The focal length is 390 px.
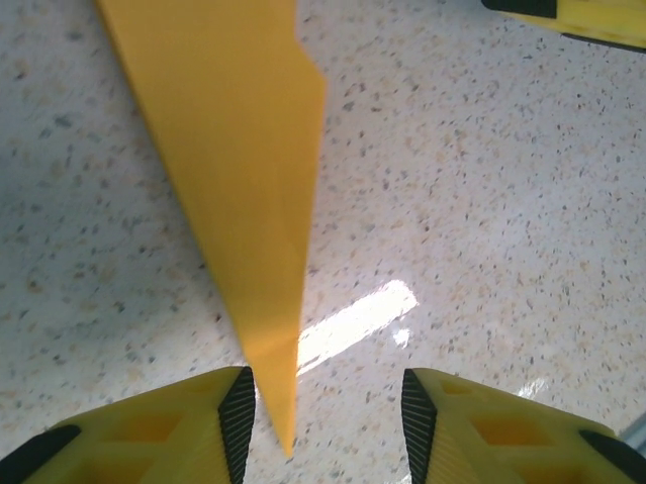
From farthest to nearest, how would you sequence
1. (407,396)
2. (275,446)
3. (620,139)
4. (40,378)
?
(620,139), (275,446), (40,378), (407,396)

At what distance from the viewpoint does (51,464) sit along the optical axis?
5.5 cm

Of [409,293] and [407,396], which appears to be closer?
[407,396]

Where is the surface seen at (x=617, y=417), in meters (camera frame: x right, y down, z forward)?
(0.174, 0.104, 0.230)

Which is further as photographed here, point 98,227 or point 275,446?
point 275,446

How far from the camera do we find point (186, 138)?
133 mm

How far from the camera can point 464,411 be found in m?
0.069

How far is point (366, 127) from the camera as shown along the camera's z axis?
0.517 ft

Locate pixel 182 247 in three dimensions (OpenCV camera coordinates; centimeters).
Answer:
(-4.9, 0.2, 13.6)

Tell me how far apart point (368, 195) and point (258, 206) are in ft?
0.150

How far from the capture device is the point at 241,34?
13.6cm

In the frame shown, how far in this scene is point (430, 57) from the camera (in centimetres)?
16.5

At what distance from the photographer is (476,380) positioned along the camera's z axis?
189 millimetres

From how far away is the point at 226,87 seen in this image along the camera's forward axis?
13.6cm

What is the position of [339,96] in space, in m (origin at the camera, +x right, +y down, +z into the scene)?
(0.006, -0.056, 0.152)

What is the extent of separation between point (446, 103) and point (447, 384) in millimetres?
130

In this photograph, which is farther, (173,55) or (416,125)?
(416,125)

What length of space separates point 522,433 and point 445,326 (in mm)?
115

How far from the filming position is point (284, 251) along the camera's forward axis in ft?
0.489

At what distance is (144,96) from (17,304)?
76 mm

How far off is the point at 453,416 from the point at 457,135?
0.137 meters

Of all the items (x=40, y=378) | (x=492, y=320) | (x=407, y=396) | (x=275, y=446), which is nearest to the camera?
(x=407, y=396)

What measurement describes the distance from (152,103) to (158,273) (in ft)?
0.185
